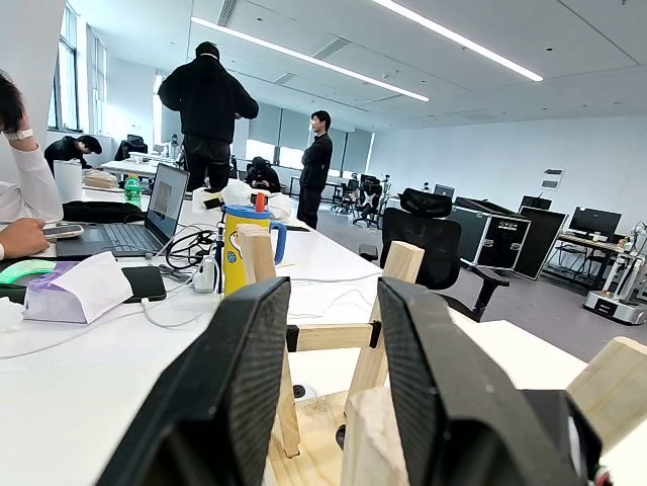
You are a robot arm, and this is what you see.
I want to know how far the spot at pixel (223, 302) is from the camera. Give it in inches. 3.0
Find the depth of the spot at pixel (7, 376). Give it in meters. 0.370
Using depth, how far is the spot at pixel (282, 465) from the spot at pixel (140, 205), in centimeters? 133.2
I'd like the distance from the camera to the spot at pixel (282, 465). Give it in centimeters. 29.0
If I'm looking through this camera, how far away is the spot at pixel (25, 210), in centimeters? 92.9
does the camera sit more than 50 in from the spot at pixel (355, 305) no
